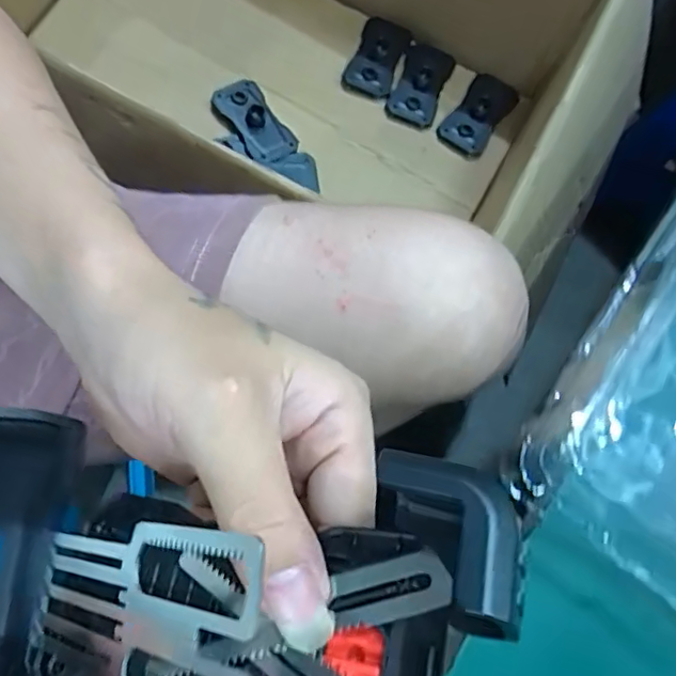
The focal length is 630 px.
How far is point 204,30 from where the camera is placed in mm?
766

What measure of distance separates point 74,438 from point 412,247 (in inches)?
7.20

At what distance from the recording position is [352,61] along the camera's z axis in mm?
774

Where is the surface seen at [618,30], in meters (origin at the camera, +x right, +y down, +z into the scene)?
(0.241, -0.264, 0.570)

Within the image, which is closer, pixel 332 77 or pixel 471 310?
pixel 471 310

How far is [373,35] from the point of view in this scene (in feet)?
2.602

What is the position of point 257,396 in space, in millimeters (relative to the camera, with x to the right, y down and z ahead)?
(-21, 15, 161)

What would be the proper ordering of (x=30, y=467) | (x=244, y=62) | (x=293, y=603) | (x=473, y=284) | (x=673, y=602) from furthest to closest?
(x=244, y=62)
(x=473, y=284)
(x=673, y=602)
(x=30, y=467)
(x=293, y=603)

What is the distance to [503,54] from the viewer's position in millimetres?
809

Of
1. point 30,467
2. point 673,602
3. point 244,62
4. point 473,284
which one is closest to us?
point 30,467

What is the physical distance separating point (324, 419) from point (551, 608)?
133mm

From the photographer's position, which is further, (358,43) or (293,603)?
(358,43)

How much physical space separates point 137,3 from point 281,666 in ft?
2.707

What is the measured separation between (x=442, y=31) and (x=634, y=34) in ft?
0.900

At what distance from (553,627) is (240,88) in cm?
67.8

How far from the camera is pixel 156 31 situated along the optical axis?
30.22 inches

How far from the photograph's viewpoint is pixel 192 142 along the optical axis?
469mm

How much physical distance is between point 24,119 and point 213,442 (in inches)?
6.51

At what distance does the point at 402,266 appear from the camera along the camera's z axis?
303mm

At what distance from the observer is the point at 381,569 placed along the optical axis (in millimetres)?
159

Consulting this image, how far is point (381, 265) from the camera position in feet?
0.994

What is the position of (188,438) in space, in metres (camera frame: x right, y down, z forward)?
(-0.037, 0.025, 0.154)

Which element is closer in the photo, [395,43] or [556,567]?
[556,567]
